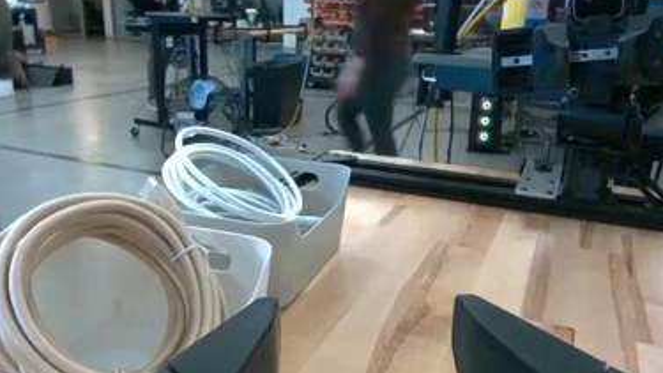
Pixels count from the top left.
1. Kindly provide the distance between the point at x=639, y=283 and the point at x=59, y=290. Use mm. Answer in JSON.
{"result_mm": 542}
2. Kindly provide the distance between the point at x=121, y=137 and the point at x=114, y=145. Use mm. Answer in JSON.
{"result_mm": 161}
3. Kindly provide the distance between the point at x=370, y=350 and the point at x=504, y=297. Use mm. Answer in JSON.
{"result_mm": 166}
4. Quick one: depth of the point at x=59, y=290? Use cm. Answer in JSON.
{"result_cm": 38.8}
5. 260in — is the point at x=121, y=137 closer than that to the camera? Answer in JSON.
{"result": true}
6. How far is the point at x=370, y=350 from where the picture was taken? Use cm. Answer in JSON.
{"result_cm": 46.5}
